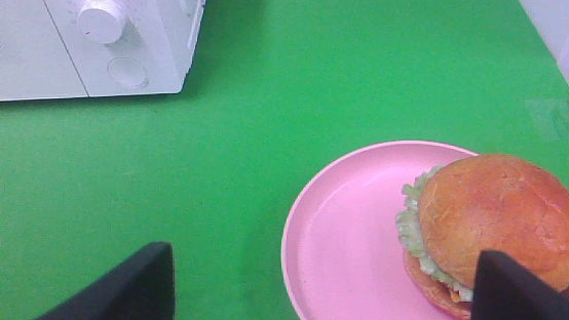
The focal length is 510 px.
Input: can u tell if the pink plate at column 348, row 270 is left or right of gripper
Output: Right.
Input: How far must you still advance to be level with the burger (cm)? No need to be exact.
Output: ~17 centimeters.
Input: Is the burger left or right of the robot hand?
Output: Right.
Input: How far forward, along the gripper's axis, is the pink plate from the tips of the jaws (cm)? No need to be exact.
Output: ~23 centimeters.
